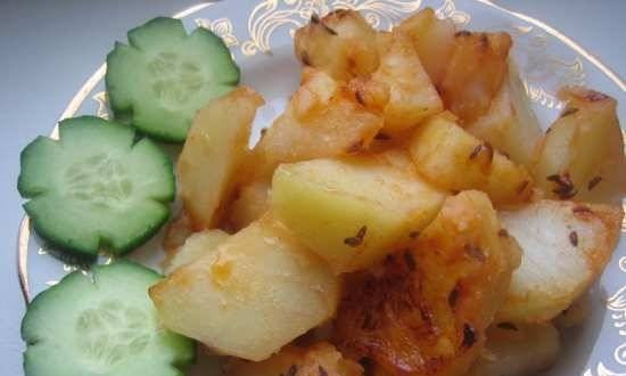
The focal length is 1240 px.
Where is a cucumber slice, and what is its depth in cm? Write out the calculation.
Position in the image: (96, 187)
Edges: (19, 177), (173, 197)
Apparent size = √((173 - 19)² + (197 - 177)²) = 155 px
Physical size ≈ 4.2 cm
Depth = focal length · physical size / apparent size = 1240 · 4.2 / 155 = 33.6 cm
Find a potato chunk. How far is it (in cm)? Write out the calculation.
Position in the image: (248, 294)
Edges: (157, 310), (335, 278)
Apparent size = √((335 - 157)² + (310 - 278)²) = 181 px
Physical size ≈ 4.4 cm
Depth = focal length · physical size / apparent size = 1240 · 4.4 / 181 = 30.1 cm
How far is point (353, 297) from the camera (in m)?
0.312
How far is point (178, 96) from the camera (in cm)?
36.2
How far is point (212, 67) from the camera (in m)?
0.369
